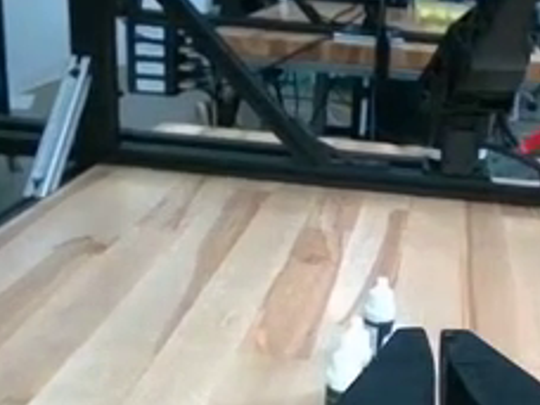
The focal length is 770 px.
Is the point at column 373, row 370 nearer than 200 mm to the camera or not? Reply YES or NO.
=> YES.
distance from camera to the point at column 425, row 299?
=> About 533 mm.
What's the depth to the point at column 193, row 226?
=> About 659 mm.
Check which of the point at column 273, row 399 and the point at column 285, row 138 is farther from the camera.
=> The point at column 285, row 138.
